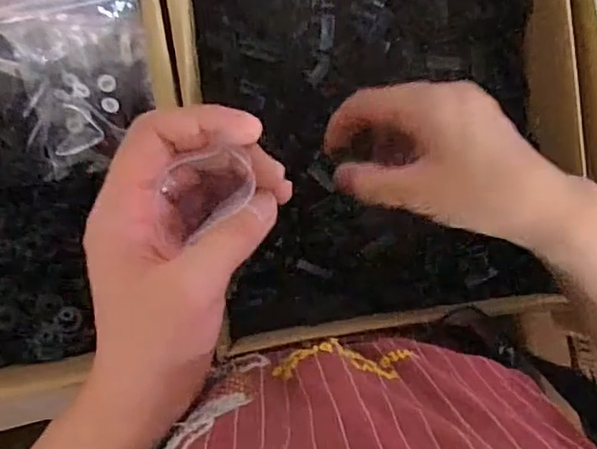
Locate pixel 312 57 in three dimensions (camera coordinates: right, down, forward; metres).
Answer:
(0.013, -0.122, 0.441)

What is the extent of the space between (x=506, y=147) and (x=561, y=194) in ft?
0.126

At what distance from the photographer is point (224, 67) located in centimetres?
41.1

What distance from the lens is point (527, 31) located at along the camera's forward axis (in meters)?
0.415

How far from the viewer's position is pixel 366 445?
198 mm

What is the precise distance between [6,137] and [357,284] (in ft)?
0.814

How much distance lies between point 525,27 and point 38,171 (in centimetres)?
35.5

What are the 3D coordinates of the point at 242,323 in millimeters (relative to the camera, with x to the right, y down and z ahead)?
(-34, 65, 375)

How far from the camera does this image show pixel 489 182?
0.970 ft

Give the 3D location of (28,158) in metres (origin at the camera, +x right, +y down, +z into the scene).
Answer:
(-0.176, -0.042, 0.409)

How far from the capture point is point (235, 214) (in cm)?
26.0

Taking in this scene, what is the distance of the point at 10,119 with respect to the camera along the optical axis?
0.397 m

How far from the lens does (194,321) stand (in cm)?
24.2

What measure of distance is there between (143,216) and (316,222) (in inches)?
7.11

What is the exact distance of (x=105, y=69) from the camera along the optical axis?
39.2 cm

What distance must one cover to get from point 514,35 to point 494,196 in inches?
7.17

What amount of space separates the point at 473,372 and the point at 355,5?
0.280 m

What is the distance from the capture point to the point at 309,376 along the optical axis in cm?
24.5
